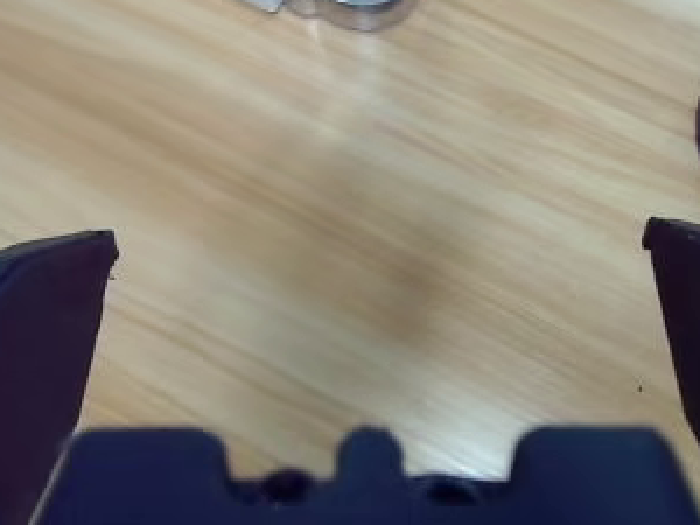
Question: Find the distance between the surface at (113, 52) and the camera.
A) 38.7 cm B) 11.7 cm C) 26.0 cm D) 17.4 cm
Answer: A) 38.7 cm

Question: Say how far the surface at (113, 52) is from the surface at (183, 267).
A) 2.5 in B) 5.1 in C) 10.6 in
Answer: B) 5.1 in

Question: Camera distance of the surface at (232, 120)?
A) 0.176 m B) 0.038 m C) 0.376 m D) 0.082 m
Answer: C) 0.376 m

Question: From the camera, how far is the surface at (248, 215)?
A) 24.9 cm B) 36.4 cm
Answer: B) 36.4 cm

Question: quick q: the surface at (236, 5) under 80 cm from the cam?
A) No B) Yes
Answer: B) Yes

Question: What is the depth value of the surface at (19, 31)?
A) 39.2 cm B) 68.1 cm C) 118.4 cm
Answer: A) 39.2 cm

